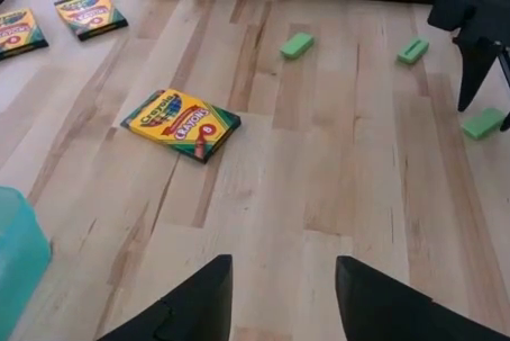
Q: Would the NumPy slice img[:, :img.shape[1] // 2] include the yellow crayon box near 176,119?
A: Yes.
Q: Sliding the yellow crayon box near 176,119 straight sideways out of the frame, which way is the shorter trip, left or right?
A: Left.
